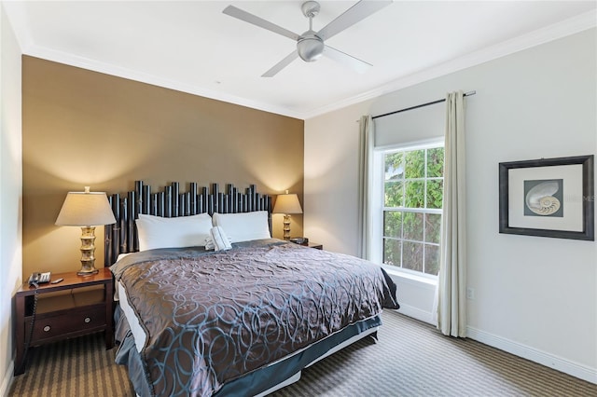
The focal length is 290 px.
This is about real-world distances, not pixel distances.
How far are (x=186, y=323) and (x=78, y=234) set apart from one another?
2238 mm

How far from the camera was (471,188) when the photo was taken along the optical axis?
290 centimetres

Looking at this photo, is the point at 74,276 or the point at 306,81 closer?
the point at 74,276

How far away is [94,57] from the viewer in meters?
2.92

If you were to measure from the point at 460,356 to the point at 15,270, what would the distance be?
3.88 m

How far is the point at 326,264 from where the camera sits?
8.46 ft

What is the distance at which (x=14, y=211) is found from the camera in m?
2.34

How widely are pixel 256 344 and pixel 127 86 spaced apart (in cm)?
313

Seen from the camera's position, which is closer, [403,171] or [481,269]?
[481,269]

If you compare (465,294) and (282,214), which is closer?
(465,294)

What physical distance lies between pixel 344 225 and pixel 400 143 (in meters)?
1.40

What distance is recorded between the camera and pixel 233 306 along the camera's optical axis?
169 centimetres

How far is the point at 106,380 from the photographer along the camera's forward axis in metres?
2.14

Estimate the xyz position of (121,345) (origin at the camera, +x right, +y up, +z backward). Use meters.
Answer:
(-1.30, -1.08, -2.11)

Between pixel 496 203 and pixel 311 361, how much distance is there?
87.3 inches

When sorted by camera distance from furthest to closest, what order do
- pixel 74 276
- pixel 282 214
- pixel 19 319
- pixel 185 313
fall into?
pixel 282 214 > pixel 74 276 > pixel 19 319 > pixel 185 313

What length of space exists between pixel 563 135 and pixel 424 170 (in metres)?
1.28

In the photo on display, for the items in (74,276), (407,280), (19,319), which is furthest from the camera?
(407,280)

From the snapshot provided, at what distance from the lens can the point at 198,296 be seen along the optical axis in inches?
68.5

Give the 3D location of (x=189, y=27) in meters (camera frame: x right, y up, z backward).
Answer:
(-0.91, 1.43, -2.40)

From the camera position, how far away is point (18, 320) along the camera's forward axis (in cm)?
219

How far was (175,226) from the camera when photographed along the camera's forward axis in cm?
317

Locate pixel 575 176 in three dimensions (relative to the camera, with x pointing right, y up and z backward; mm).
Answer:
(2196, 174, -2275)
